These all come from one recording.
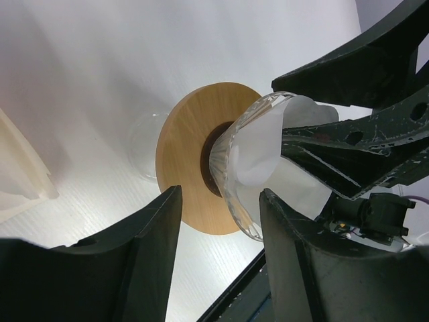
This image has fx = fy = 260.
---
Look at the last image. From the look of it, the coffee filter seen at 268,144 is 5 inches from the camera.
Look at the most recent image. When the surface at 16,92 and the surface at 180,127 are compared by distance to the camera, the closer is the surface at 180,127.
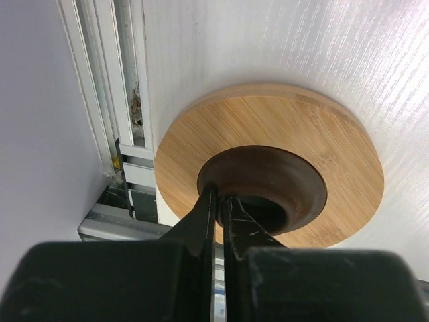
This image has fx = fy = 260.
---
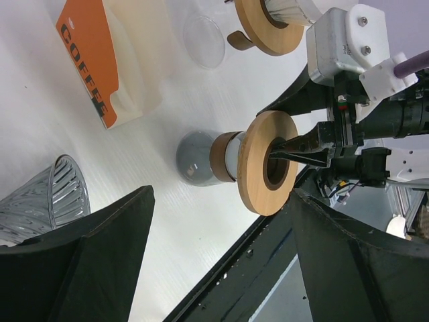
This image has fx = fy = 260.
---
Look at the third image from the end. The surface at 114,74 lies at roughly 11 inches from the camera.
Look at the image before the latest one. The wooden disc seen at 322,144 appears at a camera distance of 4 inches.
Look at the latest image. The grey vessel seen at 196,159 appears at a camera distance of 16 inches.
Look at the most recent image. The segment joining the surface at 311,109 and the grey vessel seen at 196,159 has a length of 7 inches.
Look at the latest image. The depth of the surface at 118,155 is 13 inches.
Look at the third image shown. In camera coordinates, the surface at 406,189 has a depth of 41 inches.
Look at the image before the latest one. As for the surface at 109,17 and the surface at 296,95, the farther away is the surface at 109,17.
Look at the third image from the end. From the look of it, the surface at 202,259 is 15 inches from the camera.
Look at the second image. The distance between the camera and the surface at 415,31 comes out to 3 inches.
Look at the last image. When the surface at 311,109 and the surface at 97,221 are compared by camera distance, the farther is the surface at 311,109.
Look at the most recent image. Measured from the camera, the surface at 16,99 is 11 inches away.
